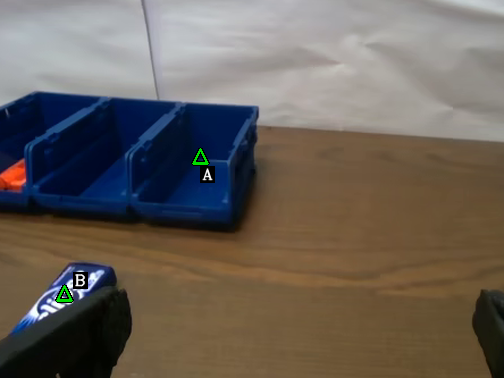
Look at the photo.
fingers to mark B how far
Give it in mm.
254 mm

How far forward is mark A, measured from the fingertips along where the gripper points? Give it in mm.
378 mm

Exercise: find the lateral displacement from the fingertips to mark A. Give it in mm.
left: 149 mm

